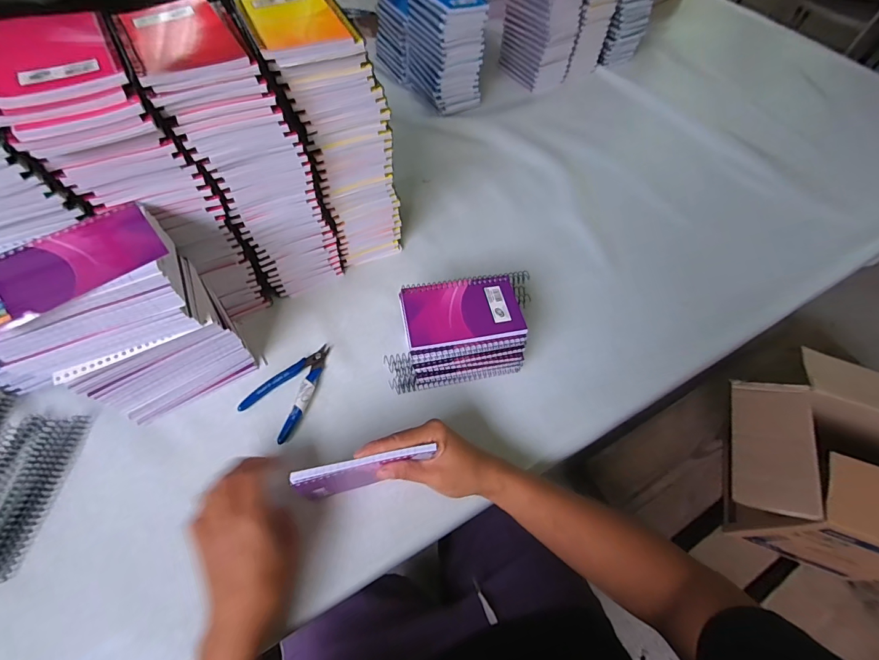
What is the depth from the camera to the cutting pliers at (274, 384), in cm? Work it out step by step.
Edge pixels: (238, 411), (329, 347)
Real span parallel to the image plane: about 13.2 cm
Span in pixels = sqrt((329 - 238)^2 + (411 - 347)^2) = 111 px
Focal length: about 390 px
Distance = focal length * real span / span in pixels = 390 * 13.2 / 111 = 46.4 cm
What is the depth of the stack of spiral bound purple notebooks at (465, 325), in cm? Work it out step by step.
Edge pixels: (384, 357), (524, 356)
Real span parallel to the image plane: about 16.7 cm
Span in pixels = sqrt((524 - 384)^2 + (357 - 356)^2) = 140 px
Distance = focal length * real span / span in pixels = 390 * 16.7 / 140 = 46.5 cm
